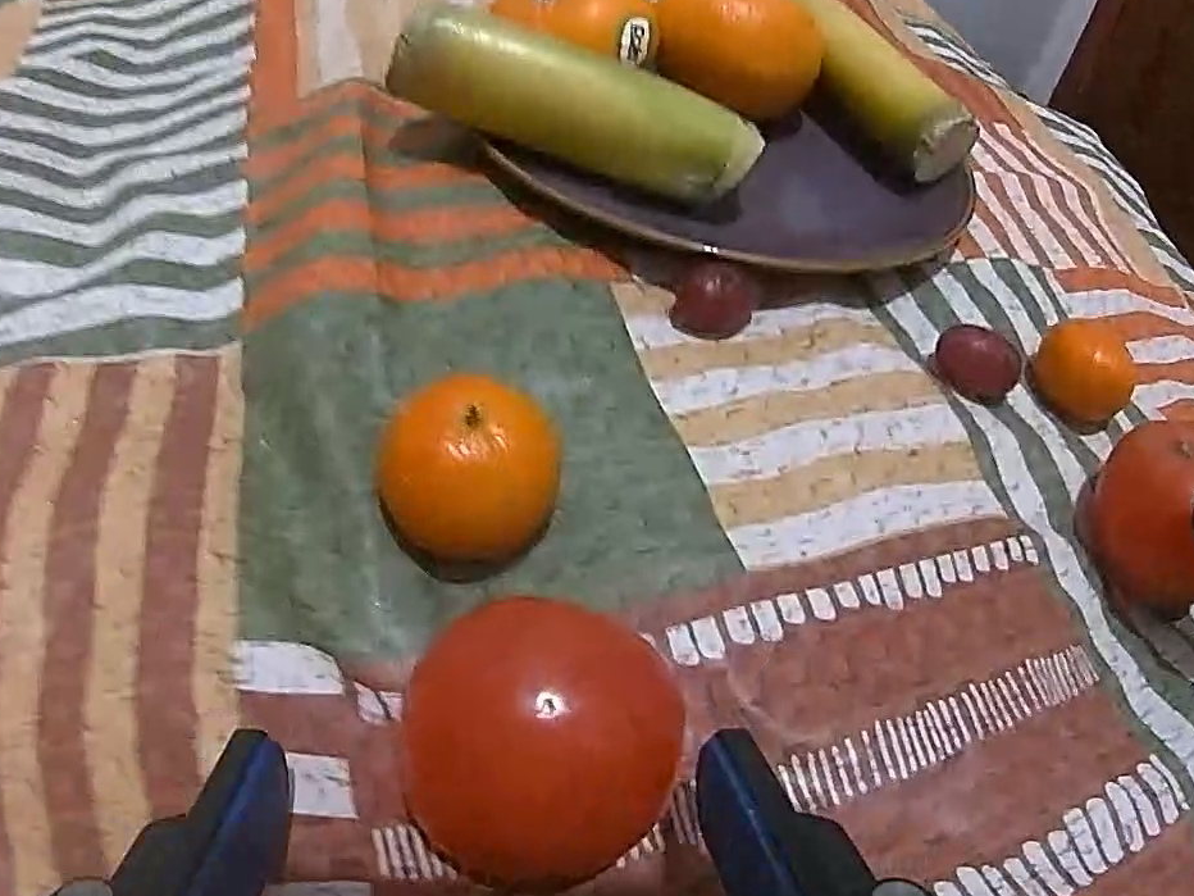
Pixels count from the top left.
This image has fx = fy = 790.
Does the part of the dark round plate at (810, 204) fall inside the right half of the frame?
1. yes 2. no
1

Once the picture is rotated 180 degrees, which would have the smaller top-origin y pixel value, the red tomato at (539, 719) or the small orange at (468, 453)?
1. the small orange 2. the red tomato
2

